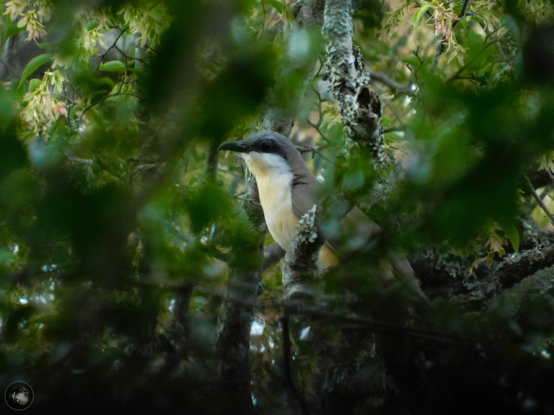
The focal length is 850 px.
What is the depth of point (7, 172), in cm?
32.3
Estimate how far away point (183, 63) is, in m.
0.323
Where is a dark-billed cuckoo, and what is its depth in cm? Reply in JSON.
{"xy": [301, 197], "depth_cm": 63.8}
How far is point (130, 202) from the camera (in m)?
0.328
